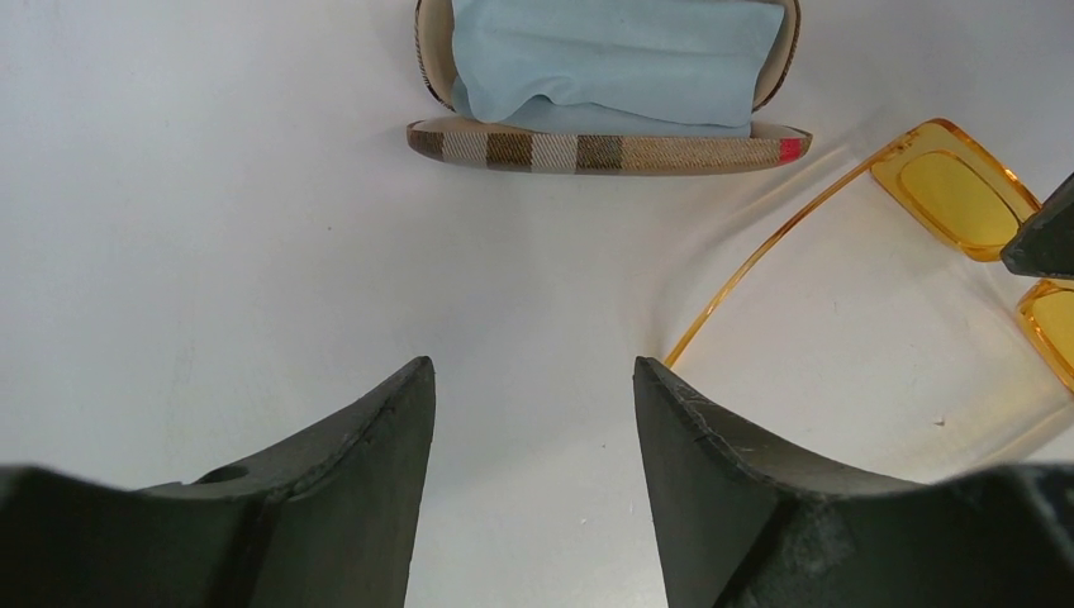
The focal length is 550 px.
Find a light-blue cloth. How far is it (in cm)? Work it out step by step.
Pixel: (575, 66)
Edge pixels: (457, 68), (760, 68)
Size in the image = 760 - 457 = 303 px
Physical size: about 13.0 cm
Distance from the camera = focal length * physical size / size in the image = 550 * 13.0 / 303 = 23.6 cm
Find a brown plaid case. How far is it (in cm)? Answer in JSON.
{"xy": [456, 139], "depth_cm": 19.6}
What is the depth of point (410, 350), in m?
0.234
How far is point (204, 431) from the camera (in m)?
0.227
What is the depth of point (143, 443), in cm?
22.5
